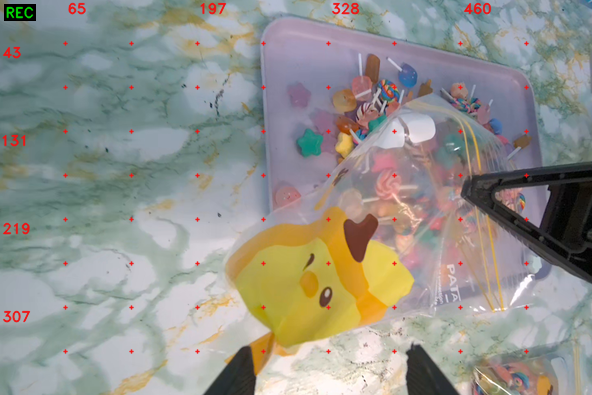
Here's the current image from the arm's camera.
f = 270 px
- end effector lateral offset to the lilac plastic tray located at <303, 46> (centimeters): left: 2.2
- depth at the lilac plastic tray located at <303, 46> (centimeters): 26.7
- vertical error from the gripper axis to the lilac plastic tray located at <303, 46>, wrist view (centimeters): up: 10.0
